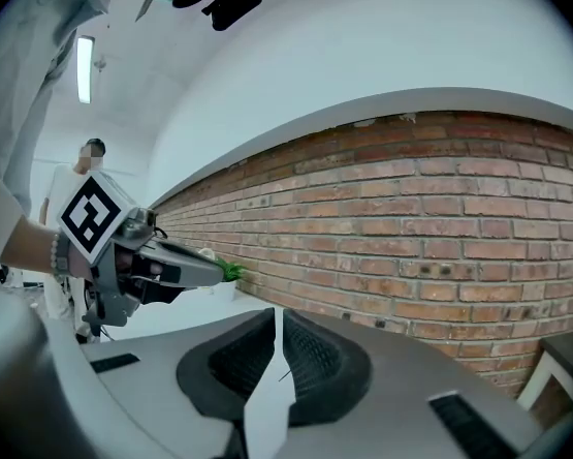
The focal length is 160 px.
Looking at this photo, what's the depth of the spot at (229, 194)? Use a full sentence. The depth of the spot at (229, 194) is 35.4 inches.
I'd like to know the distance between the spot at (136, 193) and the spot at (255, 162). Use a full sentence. Taking depth into account, the spot at (136, 193) and the spot at (255, 162) are 130.8 inches apart.
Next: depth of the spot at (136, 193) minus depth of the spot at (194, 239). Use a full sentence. Compared with the spot at (194, 239), the spot at (136, 193) is farther from the lens by 47.7 inches.
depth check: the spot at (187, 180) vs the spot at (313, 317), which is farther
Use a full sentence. Of the spot at (187, 180) and the spot at (313, 317), the one farther from the camera is the spot at (187, 180).
